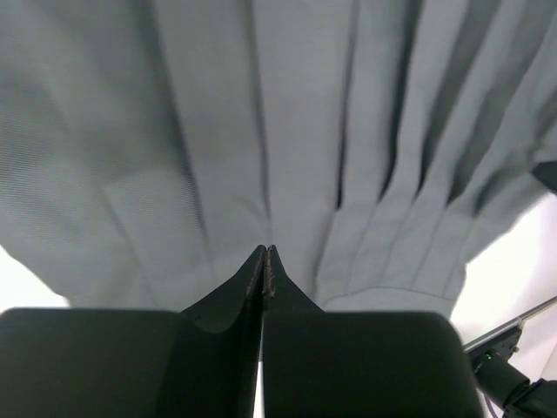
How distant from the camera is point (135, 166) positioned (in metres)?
0.181

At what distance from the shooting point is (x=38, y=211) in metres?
0.169

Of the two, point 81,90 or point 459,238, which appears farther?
point 459,238

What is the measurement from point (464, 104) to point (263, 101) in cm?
17.4

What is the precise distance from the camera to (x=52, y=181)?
167 millimetres

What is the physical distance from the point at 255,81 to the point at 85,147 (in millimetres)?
92

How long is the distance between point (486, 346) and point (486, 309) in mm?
89

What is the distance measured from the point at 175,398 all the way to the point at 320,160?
20.5 centimetres

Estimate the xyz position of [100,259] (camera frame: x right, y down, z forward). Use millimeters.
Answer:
(-103, 27, 196)

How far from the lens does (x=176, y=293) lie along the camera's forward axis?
23.2cm

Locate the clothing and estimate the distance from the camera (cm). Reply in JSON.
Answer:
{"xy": [261, 131], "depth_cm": 20.2}

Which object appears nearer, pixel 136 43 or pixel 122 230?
pixel 136 43

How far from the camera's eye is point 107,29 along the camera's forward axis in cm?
14.5

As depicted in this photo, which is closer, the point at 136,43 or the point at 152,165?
the point at 136,43

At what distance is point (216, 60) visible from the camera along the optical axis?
0.552 feet

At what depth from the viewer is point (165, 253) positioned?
21.2cm

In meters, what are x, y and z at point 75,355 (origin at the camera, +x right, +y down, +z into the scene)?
(-0.019, 0.013, 0.031)

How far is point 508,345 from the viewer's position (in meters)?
0.575
